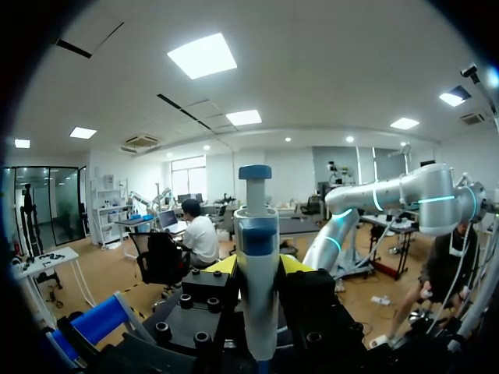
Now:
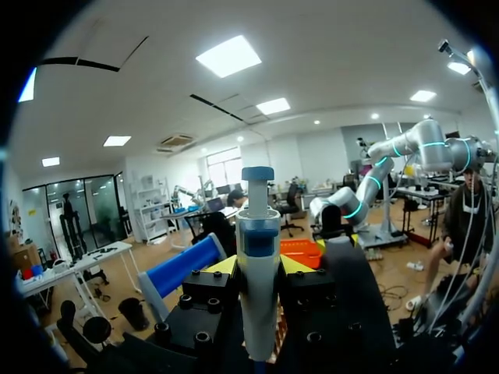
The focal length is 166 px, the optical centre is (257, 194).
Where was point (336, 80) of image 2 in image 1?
[315, 98]
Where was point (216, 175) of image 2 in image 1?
[178, 182]
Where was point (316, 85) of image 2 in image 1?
[292, 100]
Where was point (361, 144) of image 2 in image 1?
[332, 168]
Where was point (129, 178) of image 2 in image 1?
[91, 175]
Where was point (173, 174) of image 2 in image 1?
[135, 176]
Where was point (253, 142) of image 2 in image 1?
[219, 152]
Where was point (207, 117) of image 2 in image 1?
[175, 120]
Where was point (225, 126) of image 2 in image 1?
[192, 132]
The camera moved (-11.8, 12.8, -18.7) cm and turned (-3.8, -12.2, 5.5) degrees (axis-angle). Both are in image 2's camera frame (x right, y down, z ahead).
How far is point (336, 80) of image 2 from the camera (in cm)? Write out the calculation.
Same point in image 1: (315, 98)
Lens distortion: too large to triangulate
Depth ≈ 207.3 cm
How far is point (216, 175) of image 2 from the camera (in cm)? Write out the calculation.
Same point in image 1: (178, 182)
Lens distortion: too large to triangulate
Depth ≈ 621.1 cm
